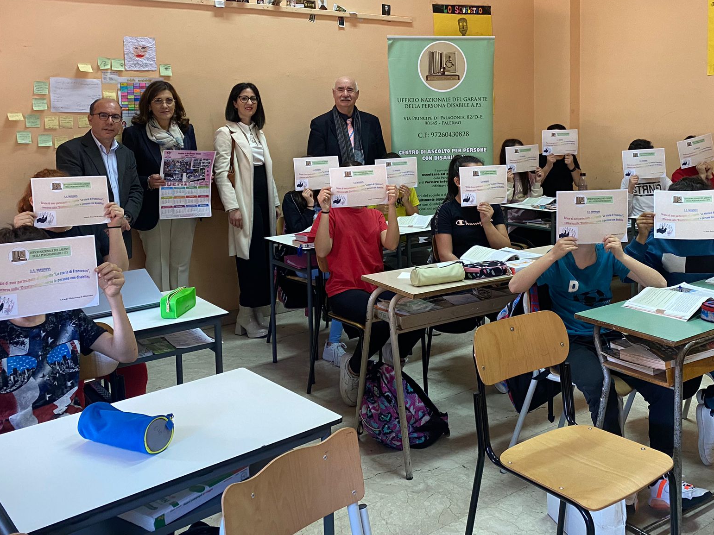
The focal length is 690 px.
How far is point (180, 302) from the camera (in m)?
2.629
